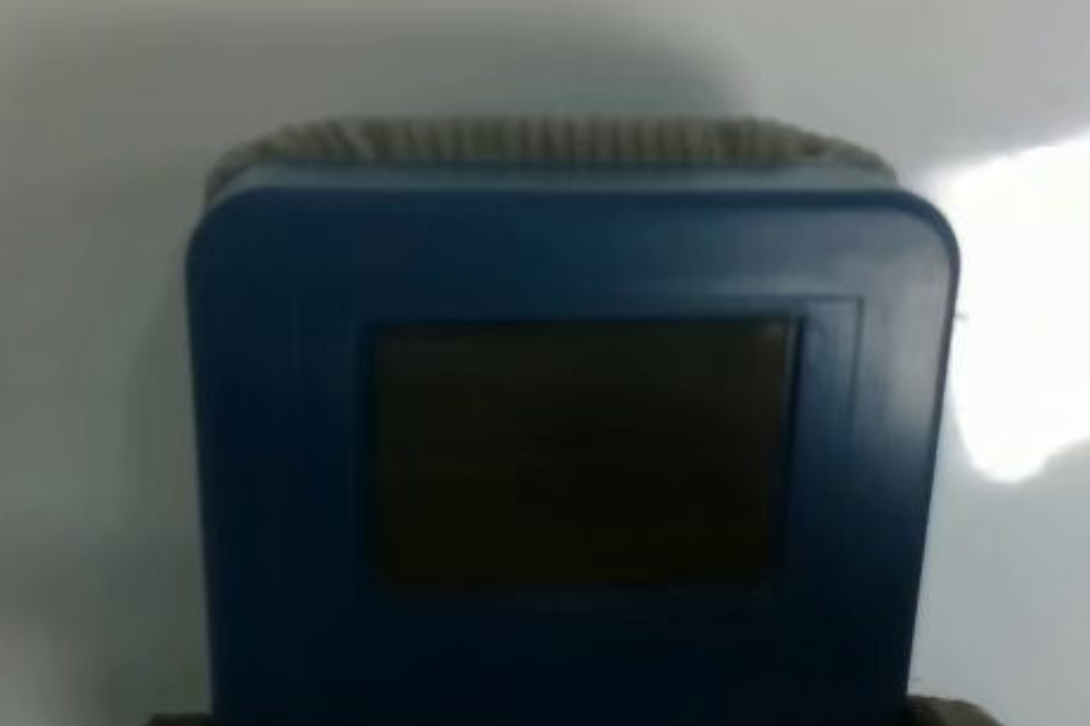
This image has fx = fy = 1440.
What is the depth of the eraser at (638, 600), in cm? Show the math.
Actual span ≈ 5.2 cm
Endpoints: (209, 600), (916, 600)
Apparent span = 916 − 209 = 707 px
Distance from the camera = focal length × actual span ÷ apparent span = 1440 × 5.2 ÷ 707 = 10.6 cm
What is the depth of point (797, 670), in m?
0.108
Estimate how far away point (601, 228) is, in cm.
9.8
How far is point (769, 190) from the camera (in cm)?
9.8
